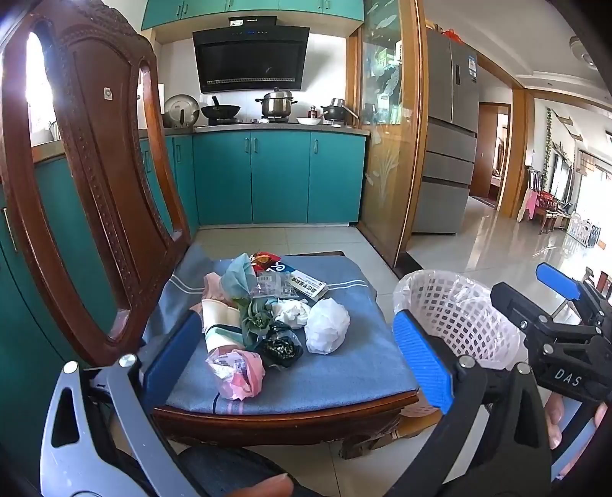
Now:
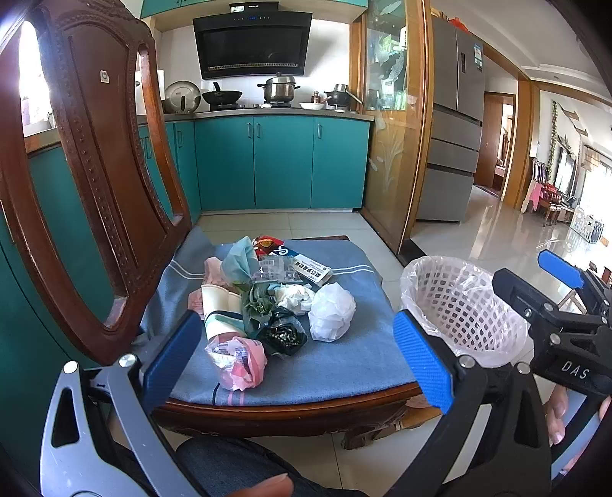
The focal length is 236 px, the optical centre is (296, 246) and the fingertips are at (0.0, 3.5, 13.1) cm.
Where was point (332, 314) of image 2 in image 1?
[327, 328]
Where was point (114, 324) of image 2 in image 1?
[117, 336]
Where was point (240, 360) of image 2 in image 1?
[239, 371]
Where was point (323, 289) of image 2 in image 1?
[319, 304]
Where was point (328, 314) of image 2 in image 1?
[323, 327]
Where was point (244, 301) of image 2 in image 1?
[243, 315]
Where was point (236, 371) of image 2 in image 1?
[236, 382]
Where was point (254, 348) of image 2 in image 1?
[253, 359]
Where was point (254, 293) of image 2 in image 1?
[253, 308]
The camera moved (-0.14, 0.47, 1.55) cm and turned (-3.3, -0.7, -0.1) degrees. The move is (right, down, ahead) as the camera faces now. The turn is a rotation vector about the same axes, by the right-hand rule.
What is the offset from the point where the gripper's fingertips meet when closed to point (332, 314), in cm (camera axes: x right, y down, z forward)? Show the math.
Match in image 1: (327, 328)
Lens distortion: small
Without the rotation = (327, 328) rotated by (3.3, 0.7, 0.1) degrees = (329, 313)
Disparity in x = 329 - 332 = -3 px, too small to triangulate
Depth ≈ 29.6 cm
Right of the camera ≈ 4.7 cm
Down from the camera ≈ 8.9 cm
From the fingertips = (right, down, depth) - fingertips = (4.7, 8.9, 29.6) - (0.0, 3.5, 13.1) = (4.7, 5.4, 16.5) cm
Between the fingers? no
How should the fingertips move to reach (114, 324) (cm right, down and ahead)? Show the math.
Match in image 1: (117, 336)
Lens distortion: too large to triangulate
Depth ≈ 21.5 cm
Right of the camera ≈ -22.6 cm
Down from the camera ≈ 9.7 cm
From the fingertips = (right, down, depth) - fingertips = (-22.6, 9.7, 21.5) - (0.0, 3.5, 13.1) = (-22.6, 6.2, 8.4) cm
Between the fingers? no
